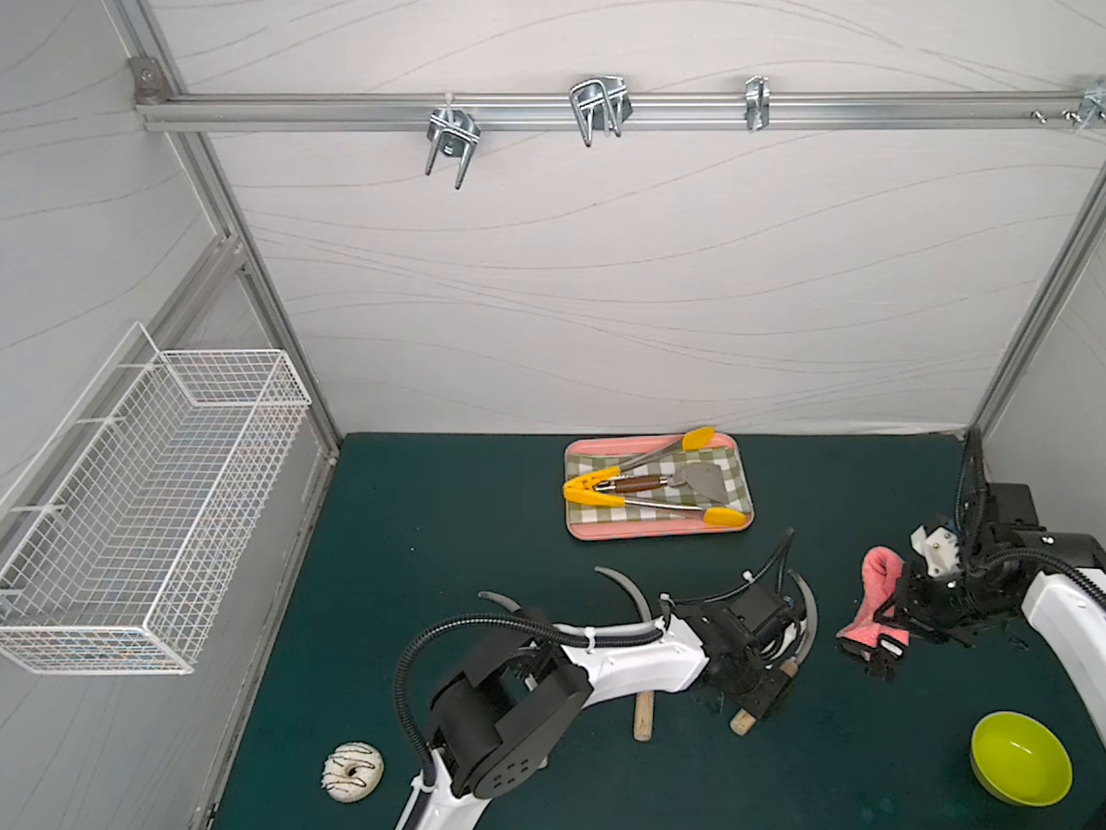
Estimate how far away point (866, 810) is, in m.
0.832
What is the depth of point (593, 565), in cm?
106.0
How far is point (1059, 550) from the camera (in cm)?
58.4
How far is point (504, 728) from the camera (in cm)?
51.1
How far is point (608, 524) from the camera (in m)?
1.095
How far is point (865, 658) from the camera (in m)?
0.826
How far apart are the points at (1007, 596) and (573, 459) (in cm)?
74.4
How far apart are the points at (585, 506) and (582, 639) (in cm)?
57.2
